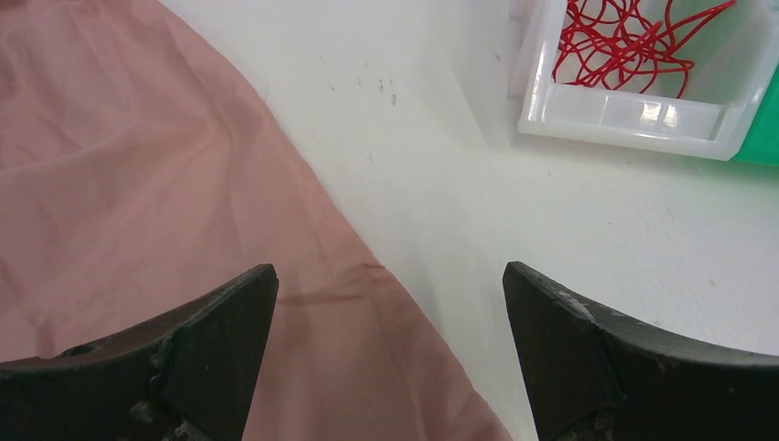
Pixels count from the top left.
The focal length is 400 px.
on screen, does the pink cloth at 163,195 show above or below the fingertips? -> above
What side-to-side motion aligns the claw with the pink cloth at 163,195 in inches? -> left by 4.8 inches
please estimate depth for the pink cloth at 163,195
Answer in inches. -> about 8.3 inches
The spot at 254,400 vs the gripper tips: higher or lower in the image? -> lower
